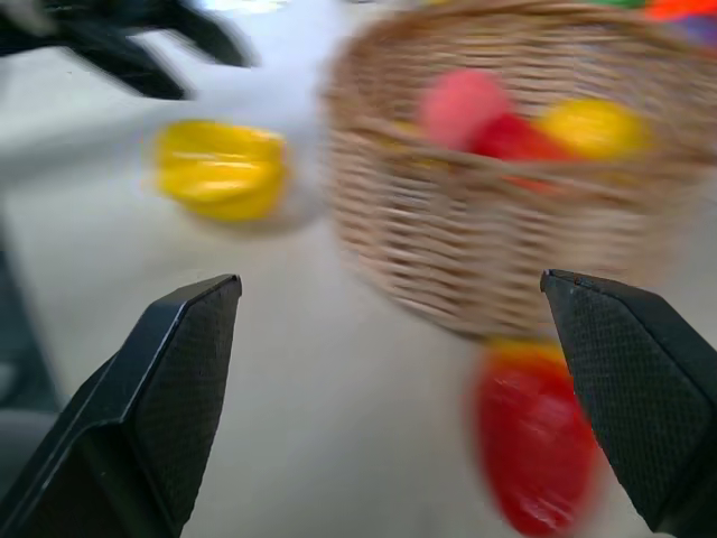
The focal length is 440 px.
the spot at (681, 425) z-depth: 6 cm
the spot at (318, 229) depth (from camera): 28 cm
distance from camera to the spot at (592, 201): 16 cm
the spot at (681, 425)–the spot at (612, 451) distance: 2 cm
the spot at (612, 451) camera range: 8 cm
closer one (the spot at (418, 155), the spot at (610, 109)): the spot at (418, 155)
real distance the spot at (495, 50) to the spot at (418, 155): 18 cm
